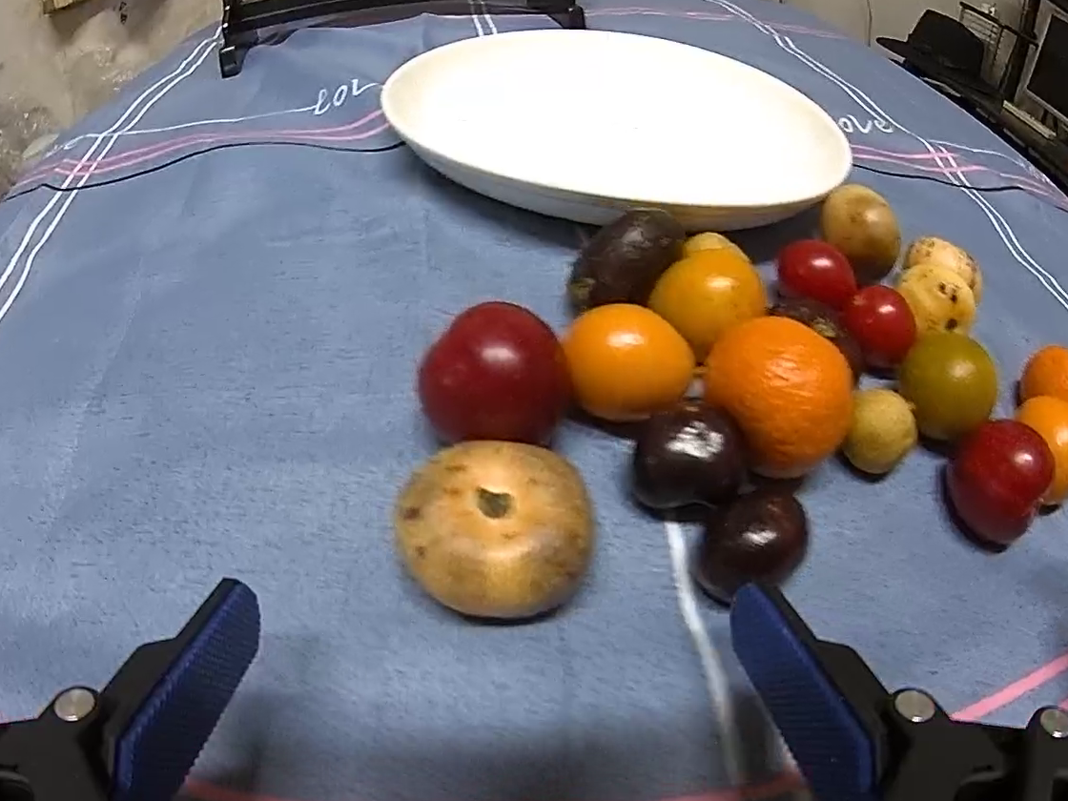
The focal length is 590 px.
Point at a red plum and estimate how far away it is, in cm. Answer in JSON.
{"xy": [493, 374], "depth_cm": 14.4}
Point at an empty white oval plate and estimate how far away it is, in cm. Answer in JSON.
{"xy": [616, 126], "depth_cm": 30.4}
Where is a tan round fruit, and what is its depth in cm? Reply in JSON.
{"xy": [493, 529], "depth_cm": 12.4}
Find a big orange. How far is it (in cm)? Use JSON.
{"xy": [779, 392], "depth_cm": 13.5}
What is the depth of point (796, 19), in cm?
54.6
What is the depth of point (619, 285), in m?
0.180
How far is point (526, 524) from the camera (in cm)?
12.5
